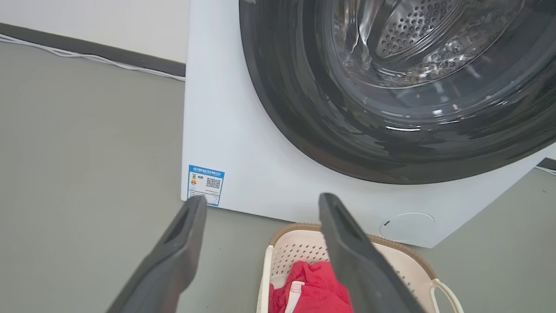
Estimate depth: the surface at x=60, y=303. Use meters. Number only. 0.44
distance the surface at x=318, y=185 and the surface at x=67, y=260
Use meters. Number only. 0.51
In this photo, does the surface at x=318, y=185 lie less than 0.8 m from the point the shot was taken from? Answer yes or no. yes
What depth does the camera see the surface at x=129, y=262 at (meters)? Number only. 0.53
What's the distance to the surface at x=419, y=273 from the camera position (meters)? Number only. 0.50
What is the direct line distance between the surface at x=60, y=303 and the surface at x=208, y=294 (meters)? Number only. 0.25
